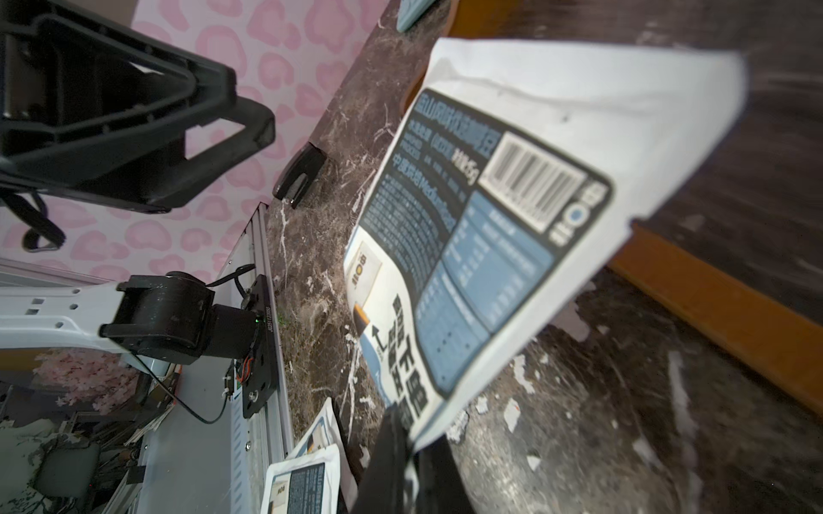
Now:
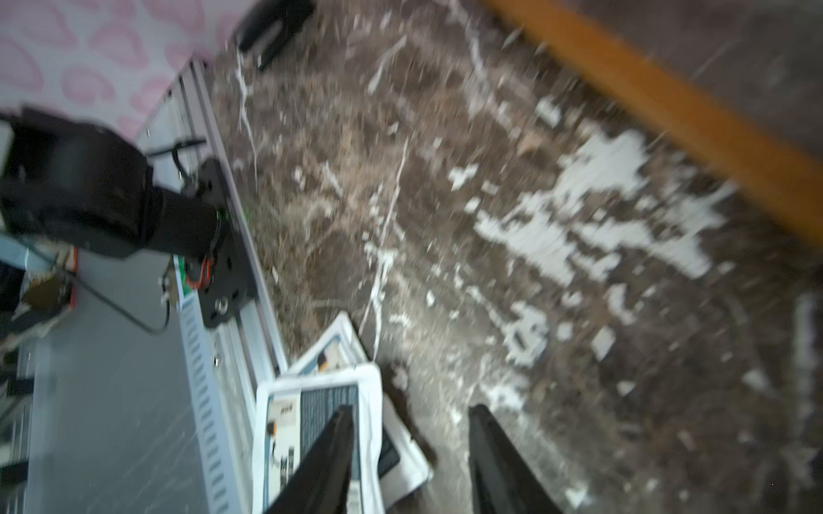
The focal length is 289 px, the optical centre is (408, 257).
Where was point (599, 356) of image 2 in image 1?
[510, 427]
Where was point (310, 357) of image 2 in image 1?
[304, 440]
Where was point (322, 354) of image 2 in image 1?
[311, 436]
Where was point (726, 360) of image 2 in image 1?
[615, 426]
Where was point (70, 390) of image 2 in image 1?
[163, 477]
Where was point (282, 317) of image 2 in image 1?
[292, 403]
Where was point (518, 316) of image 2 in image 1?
hidden
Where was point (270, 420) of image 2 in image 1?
[271, 500]
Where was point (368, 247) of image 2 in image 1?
[348, 336]
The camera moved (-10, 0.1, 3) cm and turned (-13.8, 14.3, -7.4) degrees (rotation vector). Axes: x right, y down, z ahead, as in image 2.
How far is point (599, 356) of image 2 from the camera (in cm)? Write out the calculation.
Match in image 1: (510, 427)
Lens distortion: small, but non-square pixels can throw off triangulation
Depth ≈ 15.7 cm
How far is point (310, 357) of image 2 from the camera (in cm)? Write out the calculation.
Match in image 1: (304, 440)
Lens distortion: small, but non-square pixels can throw off triangulation
Depth ≈ 23.4 cm
